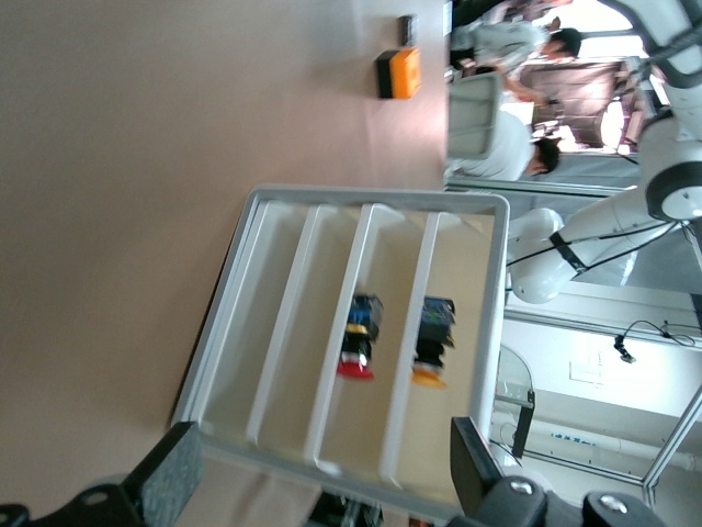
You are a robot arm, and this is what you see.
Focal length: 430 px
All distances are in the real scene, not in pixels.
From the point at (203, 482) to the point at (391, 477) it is 0.255 m.
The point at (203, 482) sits 0.490 m from the camera.
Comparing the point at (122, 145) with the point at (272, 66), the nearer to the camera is the point at (122, 145).
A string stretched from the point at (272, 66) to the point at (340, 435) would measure 0.431 m.
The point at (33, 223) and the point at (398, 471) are 0.337 m apart.
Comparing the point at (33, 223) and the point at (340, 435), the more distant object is the point at (340, 435).
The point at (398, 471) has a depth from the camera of 0.364 m.
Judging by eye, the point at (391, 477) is 0.359 m from the camera.
